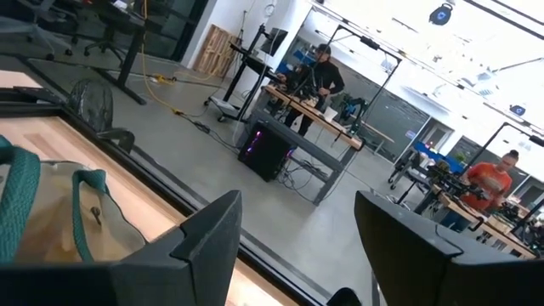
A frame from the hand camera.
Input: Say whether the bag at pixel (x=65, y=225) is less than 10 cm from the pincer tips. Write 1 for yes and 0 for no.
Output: 0
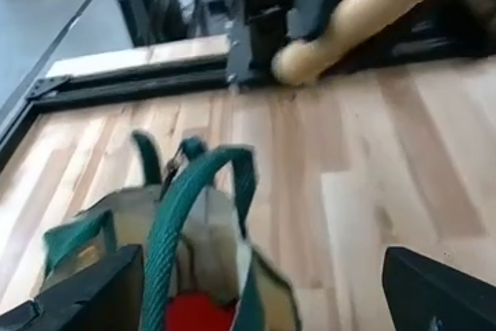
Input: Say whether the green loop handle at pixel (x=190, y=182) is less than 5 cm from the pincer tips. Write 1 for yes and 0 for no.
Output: 0
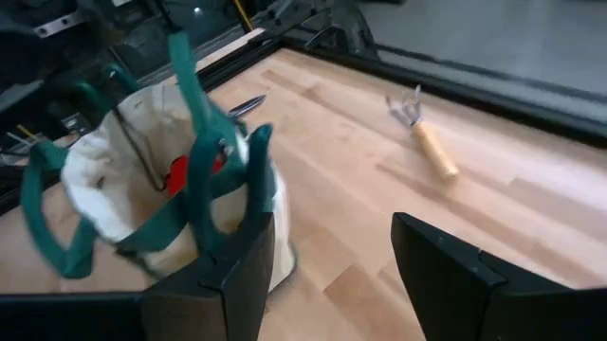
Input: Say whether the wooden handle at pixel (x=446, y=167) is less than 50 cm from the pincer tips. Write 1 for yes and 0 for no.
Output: 1
